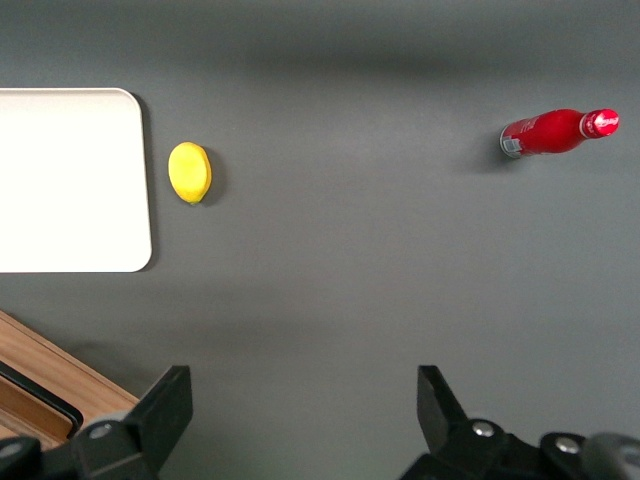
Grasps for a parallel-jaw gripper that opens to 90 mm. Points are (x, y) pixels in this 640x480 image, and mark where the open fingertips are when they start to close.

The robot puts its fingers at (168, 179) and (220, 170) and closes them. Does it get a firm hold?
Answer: Yes

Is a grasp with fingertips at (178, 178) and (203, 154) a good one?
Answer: No

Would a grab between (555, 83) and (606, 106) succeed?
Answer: No

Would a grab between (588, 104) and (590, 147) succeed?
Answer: Yes

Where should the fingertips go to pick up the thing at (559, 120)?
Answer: [[573, 105], [603, 146]]

